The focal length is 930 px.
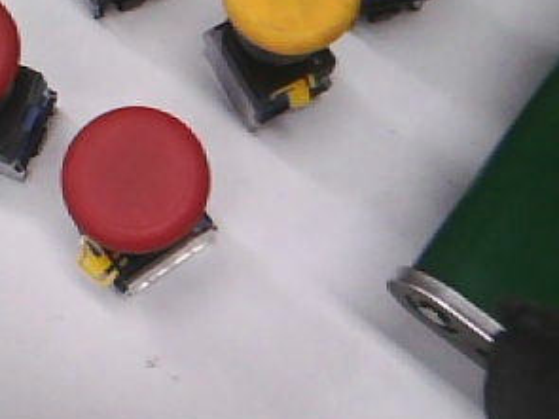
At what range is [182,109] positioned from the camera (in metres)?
0.317

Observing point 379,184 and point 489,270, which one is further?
point 379,184

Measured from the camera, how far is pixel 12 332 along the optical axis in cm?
29.4

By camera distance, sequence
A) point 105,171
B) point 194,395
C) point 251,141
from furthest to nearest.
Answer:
point 251,141, point 194,395, point 105,171

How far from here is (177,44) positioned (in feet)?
1.057

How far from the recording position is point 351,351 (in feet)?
1.003

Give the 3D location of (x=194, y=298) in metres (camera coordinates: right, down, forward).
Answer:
(-0.028, 0.029, 0.303)

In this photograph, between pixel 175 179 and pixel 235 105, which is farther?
pixel 235 105

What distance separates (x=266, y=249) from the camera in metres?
0.310

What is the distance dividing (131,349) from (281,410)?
0.168ft

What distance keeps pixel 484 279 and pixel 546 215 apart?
2.5 cm

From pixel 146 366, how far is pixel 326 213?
78 mm

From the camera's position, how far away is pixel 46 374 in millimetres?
292

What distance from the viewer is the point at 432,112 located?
327 mm

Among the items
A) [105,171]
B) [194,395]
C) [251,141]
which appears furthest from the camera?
[251,141]

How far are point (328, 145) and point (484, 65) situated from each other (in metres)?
0.063

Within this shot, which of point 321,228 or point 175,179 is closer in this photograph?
point 175,179

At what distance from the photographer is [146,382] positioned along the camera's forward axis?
0.969 ft

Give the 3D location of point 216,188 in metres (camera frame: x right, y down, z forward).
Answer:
(-0.021, -0.007, 0.313)

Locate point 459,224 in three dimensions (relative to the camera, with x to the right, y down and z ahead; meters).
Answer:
(0.047, 0.004, 0.249)

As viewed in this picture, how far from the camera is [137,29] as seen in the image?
322 mm

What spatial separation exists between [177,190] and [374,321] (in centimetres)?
10.2

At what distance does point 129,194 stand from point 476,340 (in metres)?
0.096
